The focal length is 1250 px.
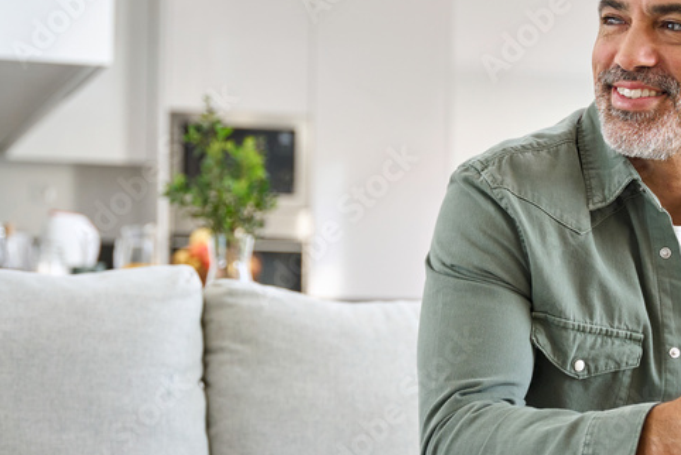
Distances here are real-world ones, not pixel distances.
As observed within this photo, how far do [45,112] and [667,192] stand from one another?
4.47 metres

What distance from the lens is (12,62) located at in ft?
12.2

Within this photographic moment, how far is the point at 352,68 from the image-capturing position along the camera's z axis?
699cm

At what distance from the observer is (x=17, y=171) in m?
7.14

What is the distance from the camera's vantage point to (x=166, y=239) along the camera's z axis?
6.77 m

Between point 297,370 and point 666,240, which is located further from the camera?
point 297,370

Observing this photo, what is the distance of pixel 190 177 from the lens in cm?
675

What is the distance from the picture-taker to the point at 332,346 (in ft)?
6.59

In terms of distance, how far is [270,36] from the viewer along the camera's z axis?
686 cm

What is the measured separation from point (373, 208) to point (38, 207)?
73.4 inches

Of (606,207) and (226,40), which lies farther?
(226,40)

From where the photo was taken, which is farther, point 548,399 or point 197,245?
point 197,245

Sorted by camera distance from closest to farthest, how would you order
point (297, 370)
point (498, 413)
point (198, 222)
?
point (498, 413)
point (297, 370)
point (198, 222)

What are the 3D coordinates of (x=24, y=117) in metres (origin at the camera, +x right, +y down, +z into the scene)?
(-1.43, -0.50, 5.87)

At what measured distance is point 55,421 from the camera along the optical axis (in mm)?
1871

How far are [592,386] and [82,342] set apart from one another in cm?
83

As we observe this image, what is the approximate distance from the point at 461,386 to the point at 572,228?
26 cm

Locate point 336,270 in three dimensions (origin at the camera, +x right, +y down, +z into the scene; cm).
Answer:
(-2, 24, 696)

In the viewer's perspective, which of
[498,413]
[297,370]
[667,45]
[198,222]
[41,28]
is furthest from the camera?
[198,222]

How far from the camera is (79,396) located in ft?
6.20

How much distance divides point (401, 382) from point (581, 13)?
5812 millimetres

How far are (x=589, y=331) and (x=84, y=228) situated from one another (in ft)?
11.5

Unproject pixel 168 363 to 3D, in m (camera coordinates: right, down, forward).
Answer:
(-0.26, 0.21, 1.95)
